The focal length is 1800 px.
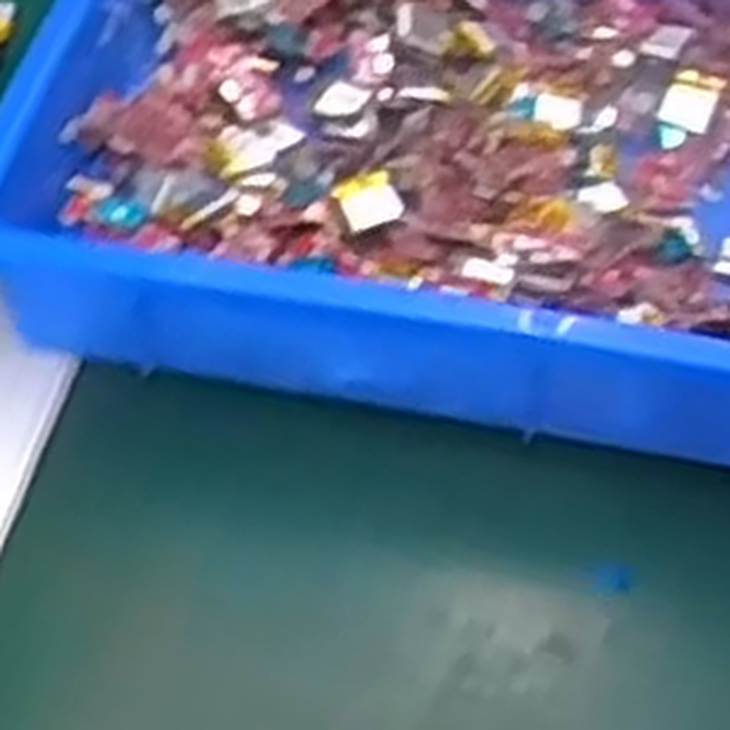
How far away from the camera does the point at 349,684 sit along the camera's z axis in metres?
0.521

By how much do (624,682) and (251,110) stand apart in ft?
0.796

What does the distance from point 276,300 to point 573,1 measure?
21.8 cm

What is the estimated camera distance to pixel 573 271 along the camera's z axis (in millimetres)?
583

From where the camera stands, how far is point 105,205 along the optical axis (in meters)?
0.603

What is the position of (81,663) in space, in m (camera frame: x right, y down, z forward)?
(-0.079, 0.083, 0.504)

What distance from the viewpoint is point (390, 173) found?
23.92 inches

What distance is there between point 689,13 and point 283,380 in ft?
0.713

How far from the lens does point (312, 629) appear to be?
53.2 cm

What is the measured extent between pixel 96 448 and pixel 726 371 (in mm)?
193

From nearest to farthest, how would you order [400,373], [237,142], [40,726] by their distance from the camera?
[40,726] < [400,373] < [237,142]

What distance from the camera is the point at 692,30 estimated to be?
660mm

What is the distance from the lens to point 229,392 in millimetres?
581

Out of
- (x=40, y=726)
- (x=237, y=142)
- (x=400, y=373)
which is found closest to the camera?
(x=40, y=726)

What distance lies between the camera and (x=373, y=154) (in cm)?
62.1

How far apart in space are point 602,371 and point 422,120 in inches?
5.49

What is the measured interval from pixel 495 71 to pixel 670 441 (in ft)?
0.573

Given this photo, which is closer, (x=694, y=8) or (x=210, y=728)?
(x=210, y=728)

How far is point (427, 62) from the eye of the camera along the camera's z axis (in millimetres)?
660

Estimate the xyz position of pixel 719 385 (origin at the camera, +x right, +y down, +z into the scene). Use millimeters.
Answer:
(103, 6, 520)

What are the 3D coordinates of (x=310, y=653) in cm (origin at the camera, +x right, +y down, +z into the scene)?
(-1.6, 8.4, 52.6)

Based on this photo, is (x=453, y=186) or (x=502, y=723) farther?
(x=453, y=186)

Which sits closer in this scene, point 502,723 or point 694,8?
point 502,723
